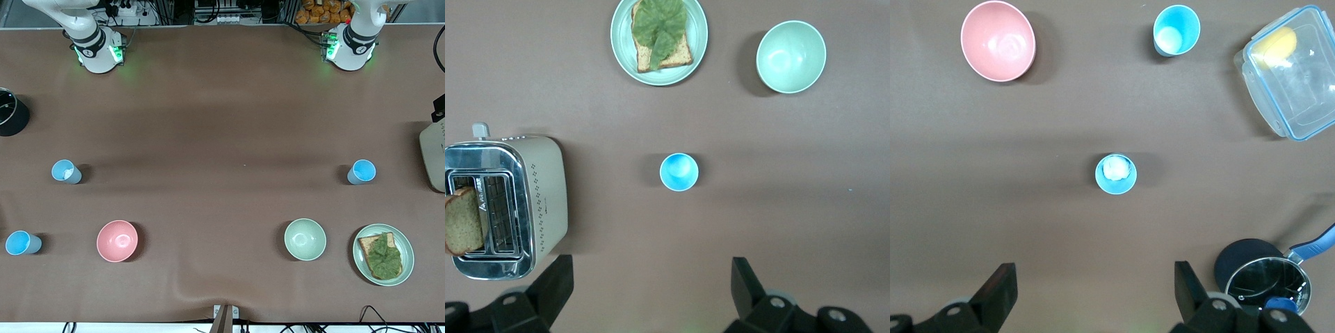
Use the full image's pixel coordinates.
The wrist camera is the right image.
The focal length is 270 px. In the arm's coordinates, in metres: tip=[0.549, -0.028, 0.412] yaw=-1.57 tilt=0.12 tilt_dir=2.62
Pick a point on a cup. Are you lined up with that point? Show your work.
Cup: pixel (1116, 174)
Spot straight below the gripper: (1118, 156)
Gap right in the image ≈ -0.004 m
Gap up in the image ≈ -0.039 m
Image right, in the arm's axes = (cos(yaw), sin(yaw)) = (cos(-1.57), sin(-1.57)) = (0.001, -1.000)
Image up, in the arm's axes = (-sin(yaw), cos(yaw)) = (1.000, 0.001)
Move = gap right · image right + gap up · image up = -0.004 · (0.001, -1.000) + (-0.039) · (1.000, 0.001) = (-0.039, 0.004) m
New position = tip + move = (0.549, -0.028) + (-0.039, 0.004) = (0.510, -0.024) m
Length of the move = √((-0.039)² + 0.004²) = 0.039 m
Lined up (within 0.02 m)? 0.039 ≥ 0.02, so no
